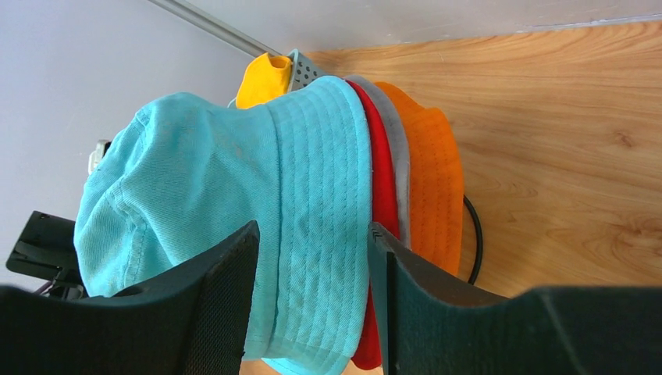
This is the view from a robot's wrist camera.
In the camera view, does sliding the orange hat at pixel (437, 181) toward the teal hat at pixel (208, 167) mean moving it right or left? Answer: left
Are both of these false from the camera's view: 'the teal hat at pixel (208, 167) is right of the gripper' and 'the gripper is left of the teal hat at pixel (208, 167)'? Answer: yes
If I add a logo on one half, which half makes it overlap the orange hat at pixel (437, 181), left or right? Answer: right
